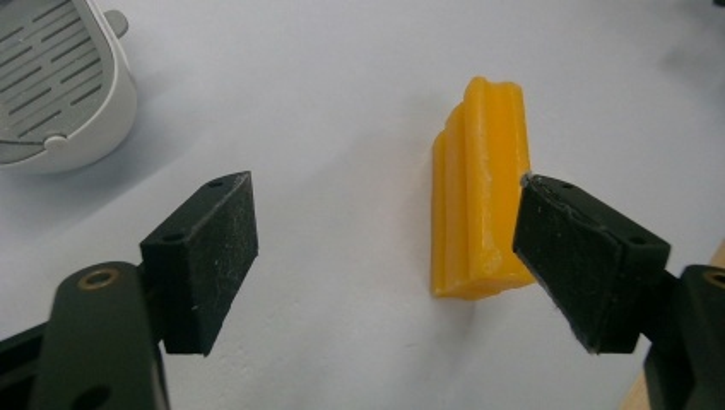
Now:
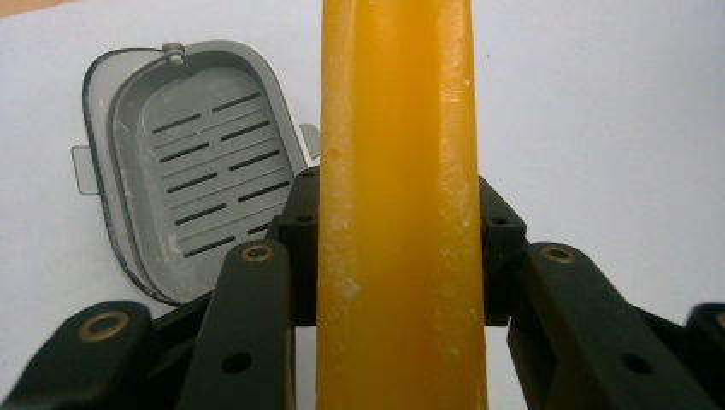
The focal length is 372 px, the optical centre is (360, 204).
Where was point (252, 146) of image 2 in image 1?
[68, 39]
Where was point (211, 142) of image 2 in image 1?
[33, 45]
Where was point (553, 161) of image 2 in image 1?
[389, 32]
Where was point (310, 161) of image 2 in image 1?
[114, 39]
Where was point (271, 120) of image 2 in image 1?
[81, 15]
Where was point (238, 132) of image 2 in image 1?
[56, 32]
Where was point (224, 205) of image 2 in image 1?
[50, 89]
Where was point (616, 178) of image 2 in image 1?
[455, 36]
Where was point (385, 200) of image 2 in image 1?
out of view
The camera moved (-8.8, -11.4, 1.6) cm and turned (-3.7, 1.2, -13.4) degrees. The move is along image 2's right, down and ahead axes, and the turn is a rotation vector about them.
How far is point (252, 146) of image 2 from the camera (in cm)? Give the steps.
Match in image 1: (68, 39)
Lens distortion: small
With the camera's turn undone = (68, 39) rotated by (3.7, -1.2, 13.4) degrees = (96, -62)
Shift in y = -62 − 146 = -208 px
Pixels from centre = -62 − 204 = -266 px
Depth = (focal length × move down − pixels from centre × move ahead) ÷ shift = (372 × (-11.4) − (-266) × 1.6) ÷ (-208) = (-4240.8 − (-425.6)) ÷ (-208) = -3815.2 ÷ (-208) = 18.3 cm
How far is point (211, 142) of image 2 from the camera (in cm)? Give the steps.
Match in image 1: (33, 45)
Lens distortion: small
With the camera's turn undone = (33, 45) rotated by (3.7, -1.2, 13.4) degrees = (58, -65)
Shift in y = -65 − 142 = -207 px
Pixels from centre = -65 − 204 = -269 px
Depth = (focal length × move down − pixels from centre × move ahead) ÷ shift = (372 × (-11.4) − (-269) × 1.6) ÷ (-207) = (-4240.8 − (-430.4)) ÷ (-207) = -3810.4 ÷ (-207) = 18.4 cm
